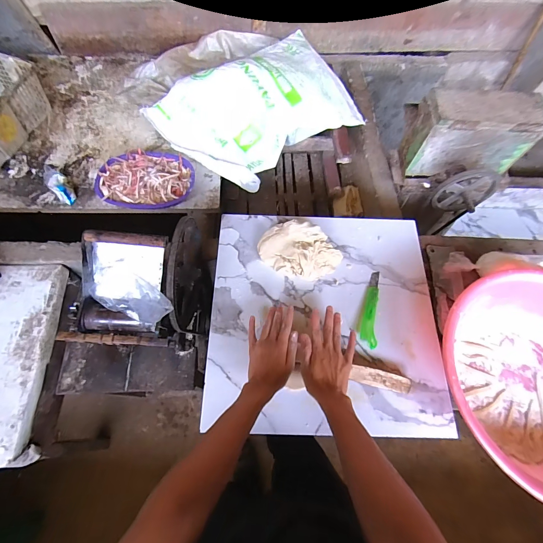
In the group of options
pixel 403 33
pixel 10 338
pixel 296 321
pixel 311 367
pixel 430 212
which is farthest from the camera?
pixel 403 33

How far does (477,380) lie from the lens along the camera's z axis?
662mm

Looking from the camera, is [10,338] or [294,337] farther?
[10,338]

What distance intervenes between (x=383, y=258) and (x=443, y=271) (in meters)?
0.150

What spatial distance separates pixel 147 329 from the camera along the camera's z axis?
65.9cm

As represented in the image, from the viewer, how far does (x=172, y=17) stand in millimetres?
1261

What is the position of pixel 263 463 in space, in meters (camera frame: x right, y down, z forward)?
(-0.030, 0.766, 1.243)

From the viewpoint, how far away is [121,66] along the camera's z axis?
4.336ft

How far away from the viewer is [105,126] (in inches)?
46.79

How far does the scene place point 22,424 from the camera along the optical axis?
2.569ft

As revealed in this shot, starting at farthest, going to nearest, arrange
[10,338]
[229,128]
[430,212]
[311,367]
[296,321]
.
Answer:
[430,212], [229,128], [10,338], [296,321], [311,367]

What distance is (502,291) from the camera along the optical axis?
2.236 feet

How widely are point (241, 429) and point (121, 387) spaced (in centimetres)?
51.2

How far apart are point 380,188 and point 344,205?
161mm

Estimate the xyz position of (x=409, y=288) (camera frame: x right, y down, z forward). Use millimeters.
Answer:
(323, 40, 731)

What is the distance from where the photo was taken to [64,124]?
1.175m

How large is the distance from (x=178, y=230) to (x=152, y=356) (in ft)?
1.360

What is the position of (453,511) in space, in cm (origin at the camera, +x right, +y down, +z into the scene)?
(77.8, 102.8, 133.5)

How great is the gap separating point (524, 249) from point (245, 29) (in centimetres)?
133.9

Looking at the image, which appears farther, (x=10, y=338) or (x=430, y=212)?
(x=430, y=212)

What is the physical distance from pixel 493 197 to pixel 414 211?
3.537 ft

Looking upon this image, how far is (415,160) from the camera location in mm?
1036

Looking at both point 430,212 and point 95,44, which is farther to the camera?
point 95,44
